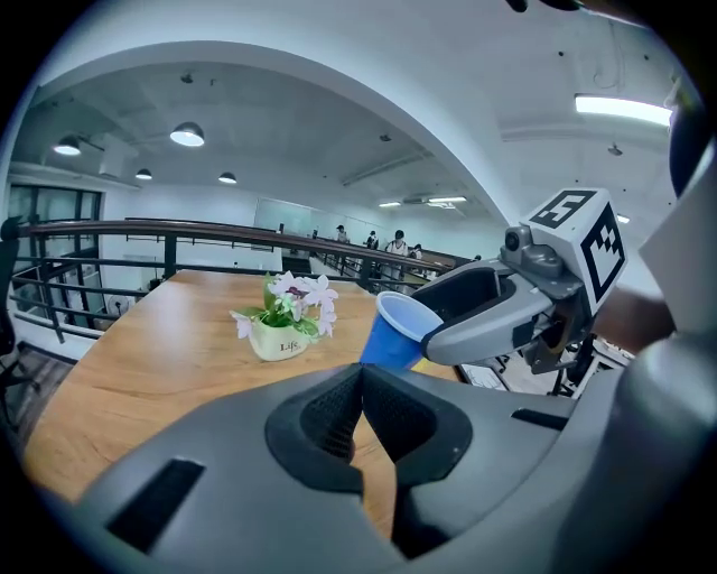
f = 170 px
**Question:** As seen in the photo, which lies farther from the camera: pixel (259, 223) or the blue cup near (398, 333)?
**Answer:** Pixel (259, 223).

**Question:** Give me the range from the camera to pixel (390, 184). Measure in m.
**Answer:** ~5.28m.

**Question:** What's the camera depth reading for pixel (379, 269) (m)?
**Answer:** ~3.78m.

**Question:** Give the depth of pixel (301, 170) relative to the camera. Measure in m.
**Answer:** ~4.73m.

